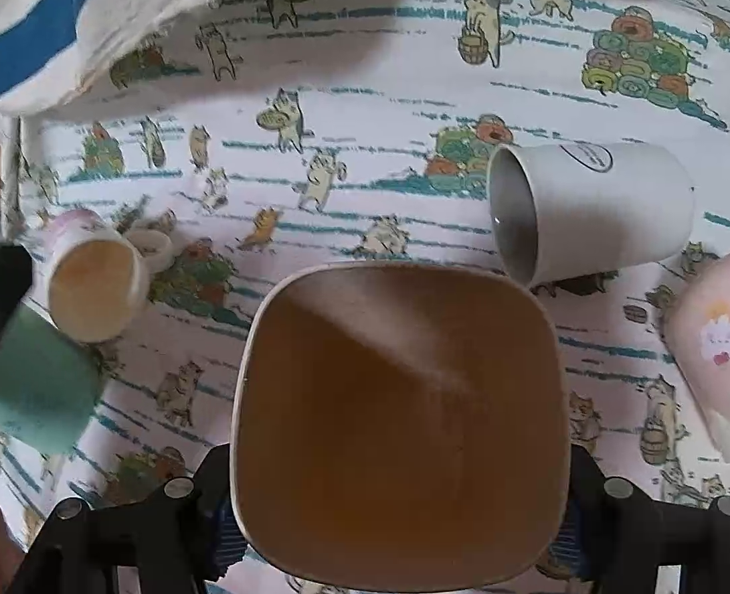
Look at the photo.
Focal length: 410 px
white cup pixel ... column 593, row 208
